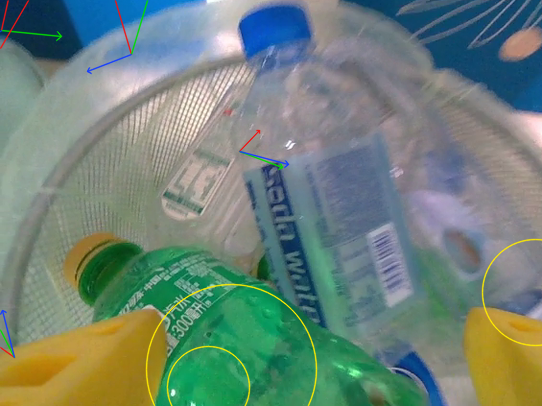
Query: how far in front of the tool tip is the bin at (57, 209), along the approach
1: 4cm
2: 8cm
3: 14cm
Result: 2
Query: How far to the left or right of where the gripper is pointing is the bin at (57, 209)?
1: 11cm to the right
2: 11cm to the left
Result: 2
